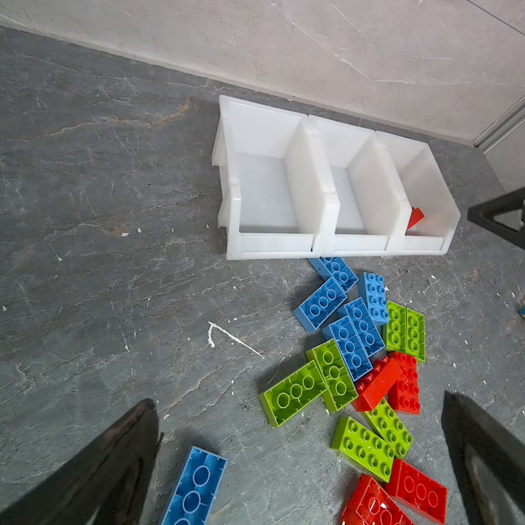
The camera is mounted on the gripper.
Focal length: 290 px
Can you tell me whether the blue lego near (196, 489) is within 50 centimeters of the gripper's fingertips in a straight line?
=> yes
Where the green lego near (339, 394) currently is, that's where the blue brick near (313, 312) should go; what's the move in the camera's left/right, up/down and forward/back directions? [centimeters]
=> right: 2.7; down: 7.6; back: 3.6
